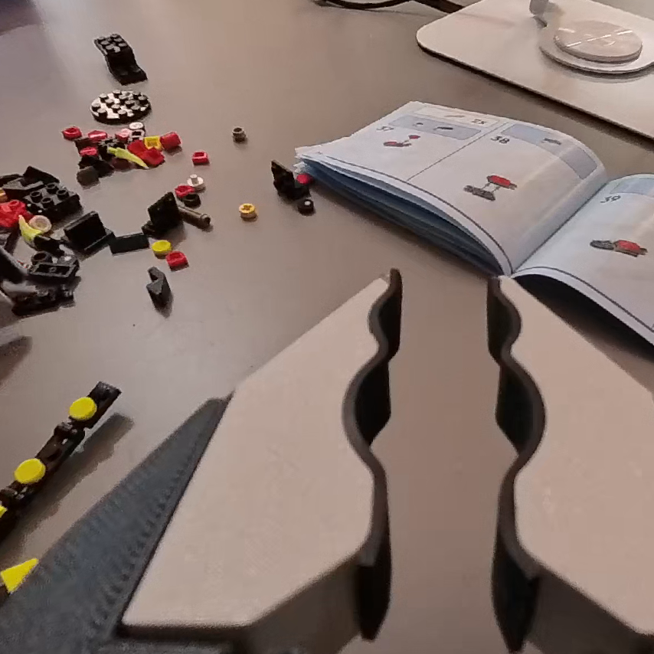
Question: Tell me the distance between the camera and the spot at (171, 150).
(a) 1.30 m
(b) 0.85 m
(c) 0.36 m
(d) 0.55 m
Answer: c

Question: Need depth of the spot at (89, 103) from the camera.
(a) 0.40 m
(b) 0.28 m
Answer: a

Question: Distance of the spot at (405, 217) from the lens?
(a) 0.30 m
(b) 0.09 m
(c) 0.05 m
(d) 0.16 m
Answer: a

Question: farther from camera: the spot at (170, 424) than the spot at (519, 618)?
(a) No
(b) Yes
Answer: b

